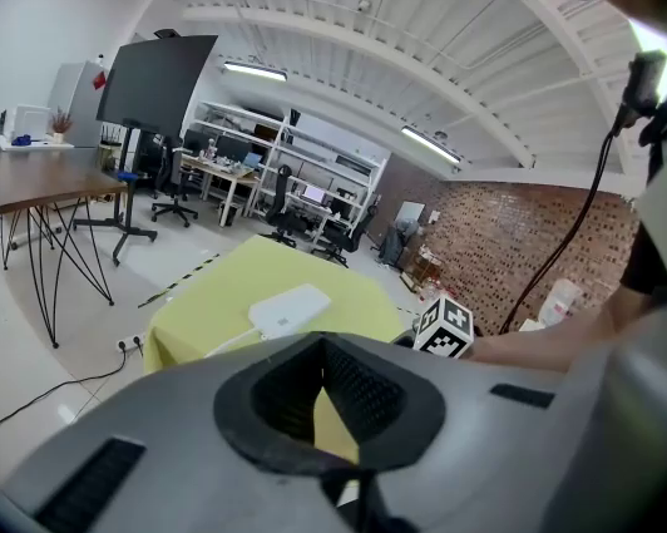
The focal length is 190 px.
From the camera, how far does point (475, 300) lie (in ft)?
8.026

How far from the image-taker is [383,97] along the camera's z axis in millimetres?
2393

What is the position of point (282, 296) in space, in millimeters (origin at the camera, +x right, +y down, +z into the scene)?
(-114, 70, 420)

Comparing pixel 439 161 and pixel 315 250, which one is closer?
pixel 315 250

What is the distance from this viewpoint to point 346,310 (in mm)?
552

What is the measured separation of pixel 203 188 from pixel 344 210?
9.395 feet

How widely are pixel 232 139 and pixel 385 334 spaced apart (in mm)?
3502

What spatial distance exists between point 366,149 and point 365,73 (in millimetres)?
3059

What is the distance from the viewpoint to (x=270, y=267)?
569mm

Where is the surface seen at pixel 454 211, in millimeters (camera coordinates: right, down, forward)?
(2444, -1049, 3370)

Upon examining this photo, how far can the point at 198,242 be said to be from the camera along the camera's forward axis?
176.1 cm

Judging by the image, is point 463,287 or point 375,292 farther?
point 463,287

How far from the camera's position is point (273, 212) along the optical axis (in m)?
2.295

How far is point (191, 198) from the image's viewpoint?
272.1 cm

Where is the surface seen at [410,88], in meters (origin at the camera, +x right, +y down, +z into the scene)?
(1.152, -2.464, 1.905)

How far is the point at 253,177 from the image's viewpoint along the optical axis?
2.800 m

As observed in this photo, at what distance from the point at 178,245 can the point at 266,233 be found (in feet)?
4.763

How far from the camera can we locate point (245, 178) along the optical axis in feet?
8.058

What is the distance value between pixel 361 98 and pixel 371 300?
147.99 inches

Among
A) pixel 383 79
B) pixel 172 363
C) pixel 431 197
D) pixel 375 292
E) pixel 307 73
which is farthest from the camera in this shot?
pixel 431 197

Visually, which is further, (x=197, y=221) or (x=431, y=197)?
(x=431, y=197)

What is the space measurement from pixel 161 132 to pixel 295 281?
4.330 feet

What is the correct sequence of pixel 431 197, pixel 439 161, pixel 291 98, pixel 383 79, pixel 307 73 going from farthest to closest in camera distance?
1. pixel 431 197
2. pixel 439 161
3. pixel 291 98
4. pixel 307 73
5. pixel 383 79
